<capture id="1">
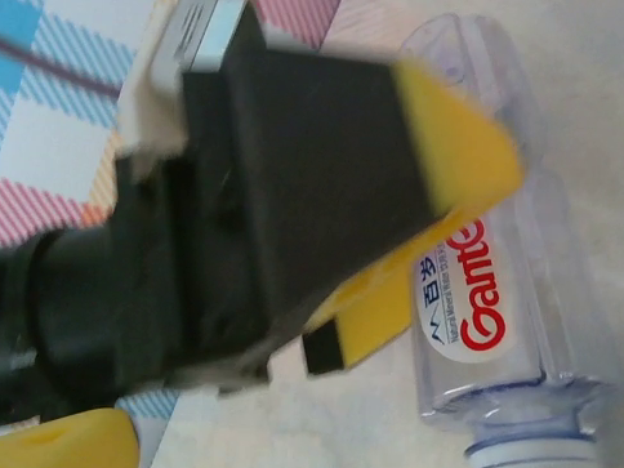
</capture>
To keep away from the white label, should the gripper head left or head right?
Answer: left
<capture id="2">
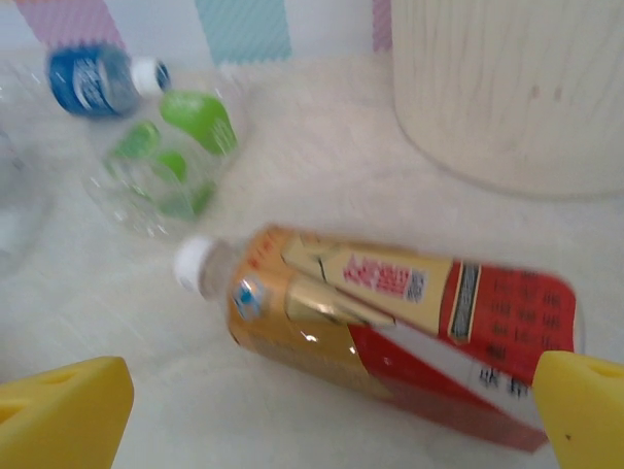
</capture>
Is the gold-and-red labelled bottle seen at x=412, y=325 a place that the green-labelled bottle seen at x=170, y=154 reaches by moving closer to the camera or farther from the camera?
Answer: closer
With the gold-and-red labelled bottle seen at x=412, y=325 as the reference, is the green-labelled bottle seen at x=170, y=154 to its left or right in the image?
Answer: left
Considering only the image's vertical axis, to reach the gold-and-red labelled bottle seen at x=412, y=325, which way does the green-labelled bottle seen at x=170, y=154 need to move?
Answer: down
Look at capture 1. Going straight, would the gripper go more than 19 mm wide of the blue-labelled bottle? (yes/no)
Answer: yes
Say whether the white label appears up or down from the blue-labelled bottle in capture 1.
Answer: up
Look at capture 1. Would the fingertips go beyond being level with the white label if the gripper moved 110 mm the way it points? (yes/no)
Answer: yes
